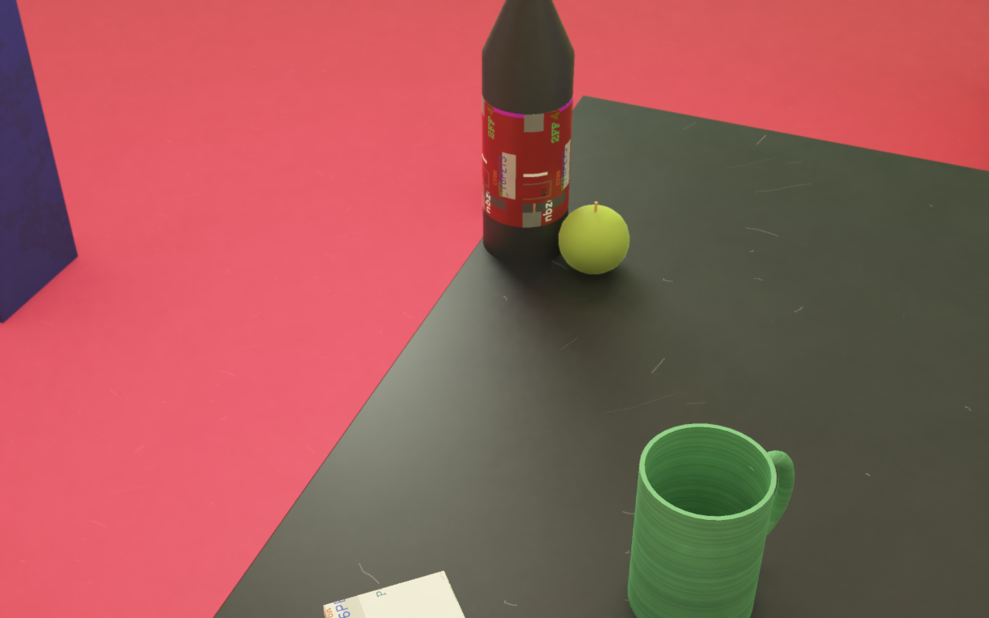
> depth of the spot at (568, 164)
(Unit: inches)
~43.5 inches
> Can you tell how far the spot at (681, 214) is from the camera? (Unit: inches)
~47.4 inches
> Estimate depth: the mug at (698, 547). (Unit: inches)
~30.0 inches
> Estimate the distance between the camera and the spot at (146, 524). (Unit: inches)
~78.5 inches
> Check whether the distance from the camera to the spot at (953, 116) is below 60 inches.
no
